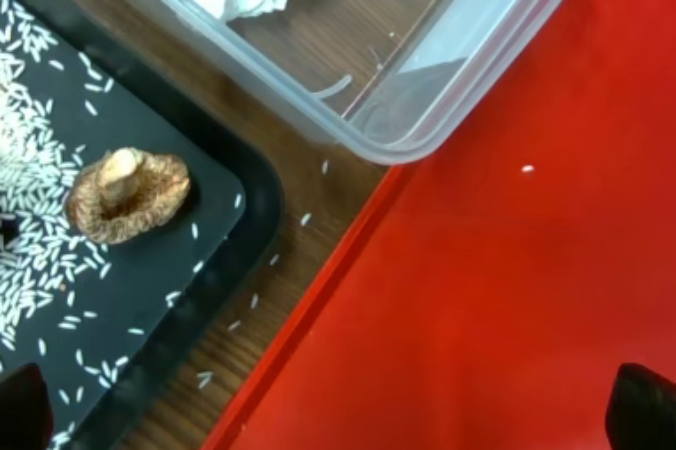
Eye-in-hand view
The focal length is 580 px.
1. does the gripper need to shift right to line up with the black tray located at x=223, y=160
no
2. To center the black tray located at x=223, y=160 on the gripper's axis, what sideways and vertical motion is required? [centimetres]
left 4.7, then down 2.5
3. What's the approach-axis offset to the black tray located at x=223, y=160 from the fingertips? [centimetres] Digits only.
15.7
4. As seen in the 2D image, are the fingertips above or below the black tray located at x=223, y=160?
below
